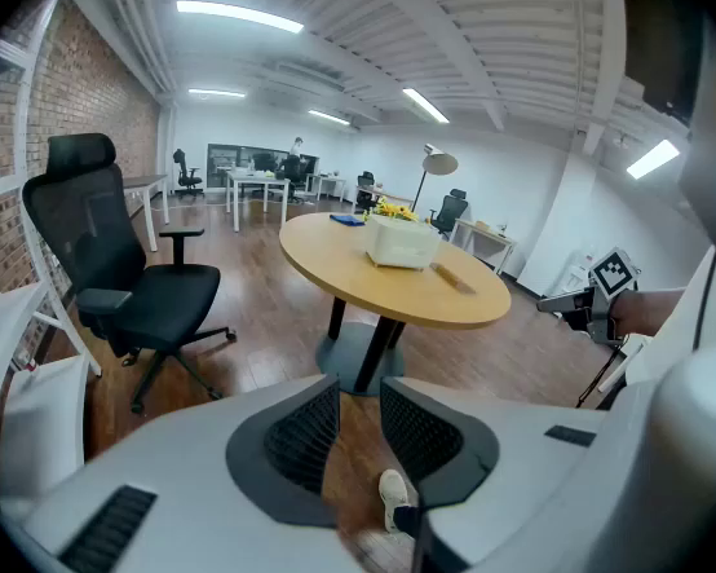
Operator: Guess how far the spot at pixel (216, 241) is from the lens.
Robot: 2112 mm
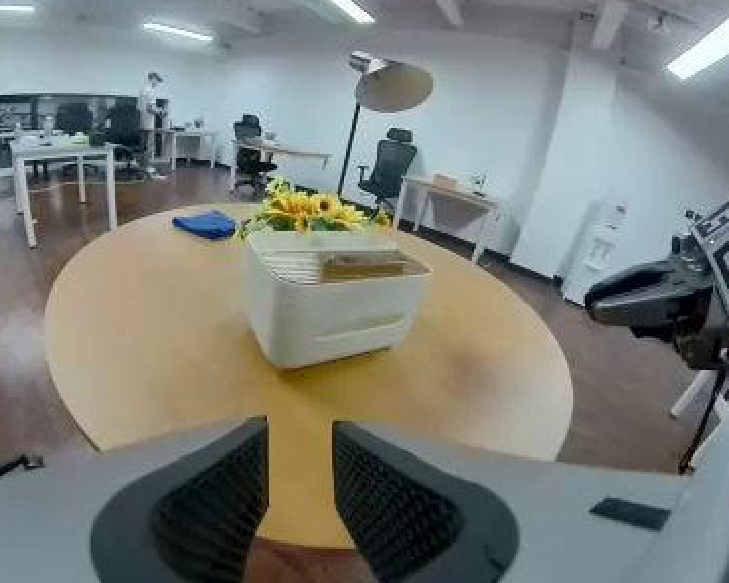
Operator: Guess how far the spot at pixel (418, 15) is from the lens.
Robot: 3092 mm
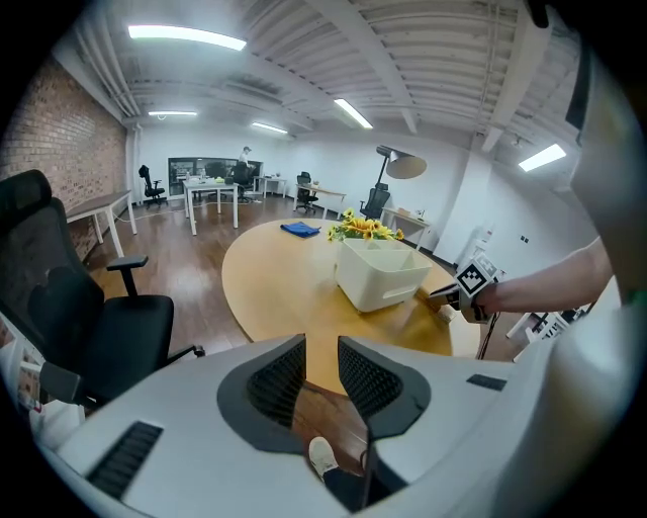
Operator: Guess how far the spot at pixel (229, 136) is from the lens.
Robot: 3792 mm
